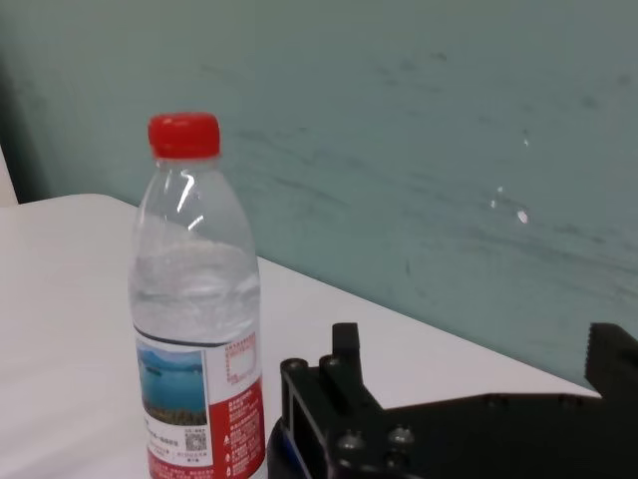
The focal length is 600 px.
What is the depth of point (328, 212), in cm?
62.8
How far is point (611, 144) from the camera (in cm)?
41.8
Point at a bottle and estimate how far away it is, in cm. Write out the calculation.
Location: (193, 274)
Edges: (130, 298), (259, 294)
Size in the image = √((259 - 130)² + (298 - 294)²) = 129 px
Actual size ≈ 6.2 cm
Depth = focal length × actual size / size in the image = 600 × 6.2 / 129 = 28.8 cm
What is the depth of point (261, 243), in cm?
72.2
